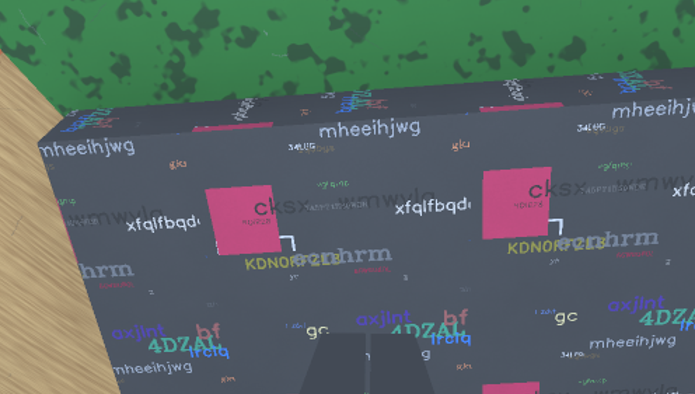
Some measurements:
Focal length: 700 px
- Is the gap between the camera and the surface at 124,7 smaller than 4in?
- No.
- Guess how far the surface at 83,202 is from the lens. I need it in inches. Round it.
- Approximately 9in.
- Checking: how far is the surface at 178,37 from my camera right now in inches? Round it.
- Approximately 9in.
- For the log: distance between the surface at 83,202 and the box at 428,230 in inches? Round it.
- Approximately 4in.
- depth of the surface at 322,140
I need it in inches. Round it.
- Approximately 9in.
